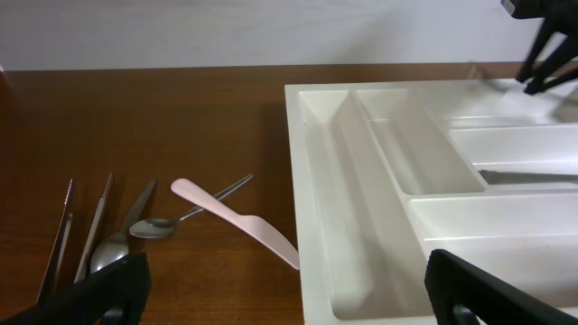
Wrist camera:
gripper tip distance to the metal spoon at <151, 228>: 0.227 meters
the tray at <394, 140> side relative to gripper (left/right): right
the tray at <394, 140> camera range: 0.400 meters
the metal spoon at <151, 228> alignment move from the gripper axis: 0.132 meters to the left; 0.107 meters down
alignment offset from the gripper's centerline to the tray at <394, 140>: 0.142 meters to the right; 0.076 meters down
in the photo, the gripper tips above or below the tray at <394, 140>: below
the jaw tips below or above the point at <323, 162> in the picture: below
